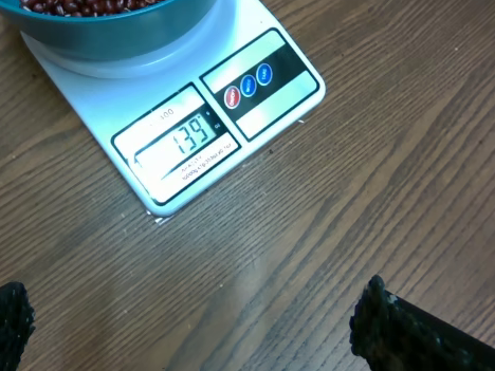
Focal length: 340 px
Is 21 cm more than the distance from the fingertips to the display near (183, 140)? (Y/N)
Y
